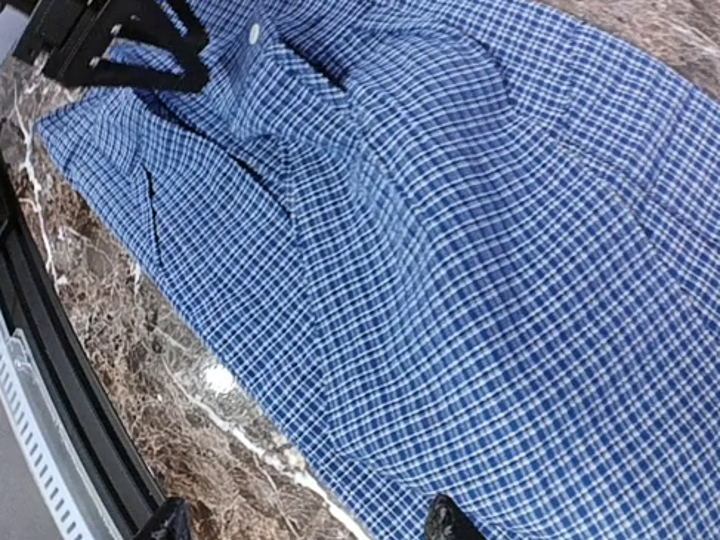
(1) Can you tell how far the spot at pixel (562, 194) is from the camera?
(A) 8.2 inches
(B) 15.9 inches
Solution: A
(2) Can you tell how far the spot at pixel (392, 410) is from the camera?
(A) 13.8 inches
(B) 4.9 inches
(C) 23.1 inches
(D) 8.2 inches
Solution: D
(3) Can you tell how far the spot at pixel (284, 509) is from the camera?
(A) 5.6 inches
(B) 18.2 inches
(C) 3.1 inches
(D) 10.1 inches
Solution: D
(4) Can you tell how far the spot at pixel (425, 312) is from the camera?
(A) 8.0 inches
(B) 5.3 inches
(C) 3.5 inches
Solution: A
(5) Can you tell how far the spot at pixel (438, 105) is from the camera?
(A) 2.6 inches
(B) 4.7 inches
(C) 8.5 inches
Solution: C
